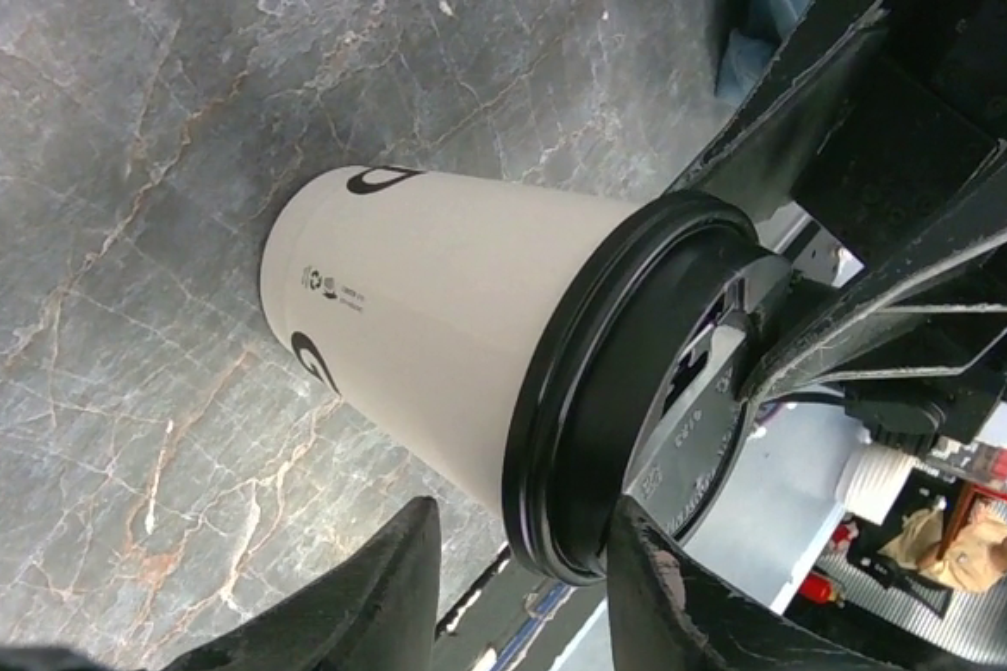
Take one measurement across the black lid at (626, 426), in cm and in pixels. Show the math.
Actual size: about 8.1 cm
Edge pixels: (565, 580), (717, 200)
Apparent size = sqrt((717 - 565)^2 + (580 - 200)^2) = 409 px
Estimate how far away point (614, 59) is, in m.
0.283
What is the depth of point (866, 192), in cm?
21.8
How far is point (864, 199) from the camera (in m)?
0.219
